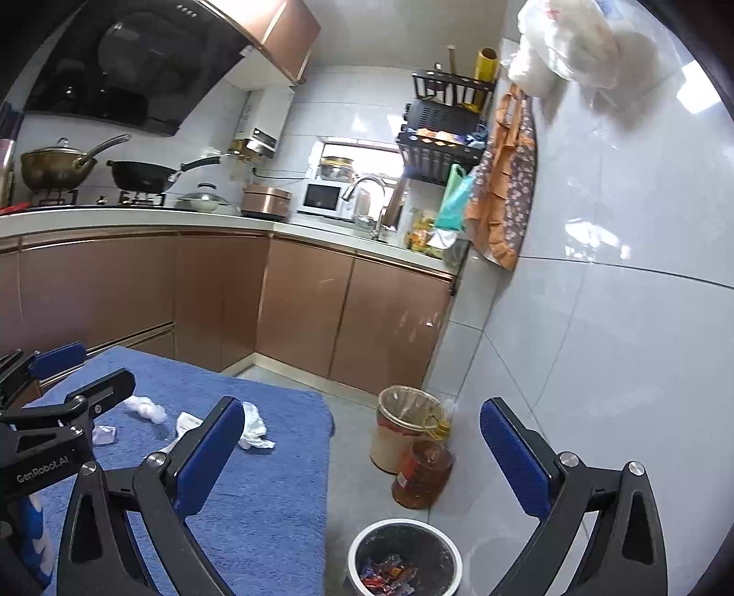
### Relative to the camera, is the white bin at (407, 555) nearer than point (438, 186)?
yes

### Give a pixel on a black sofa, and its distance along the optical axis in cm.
not in frame

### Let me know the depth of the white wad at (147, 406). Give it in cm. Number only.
36.5

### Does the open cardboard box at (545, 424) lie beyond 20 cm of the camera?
not in view

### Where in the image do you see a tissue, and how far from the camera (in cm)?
(255, 429), 40.6 cm

